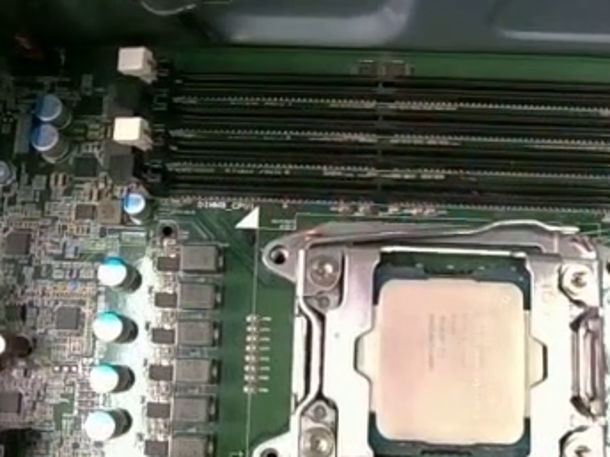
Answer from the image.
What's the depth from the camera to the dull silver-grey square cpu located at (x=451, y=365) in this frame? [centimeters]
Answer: 18 cm.
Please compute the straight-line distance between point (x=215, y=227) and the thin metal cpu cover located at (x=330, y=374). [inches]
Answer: 2 in.
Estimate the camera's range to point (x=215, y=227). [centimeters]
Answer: 20 cm.
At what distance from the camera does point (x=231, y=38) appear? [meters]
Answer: 0.21 m.
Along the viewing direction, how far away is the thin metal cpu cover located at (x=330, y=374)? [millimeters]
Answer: 185 mm.
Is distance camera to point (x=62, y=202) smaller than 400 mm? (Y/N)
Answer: Y.
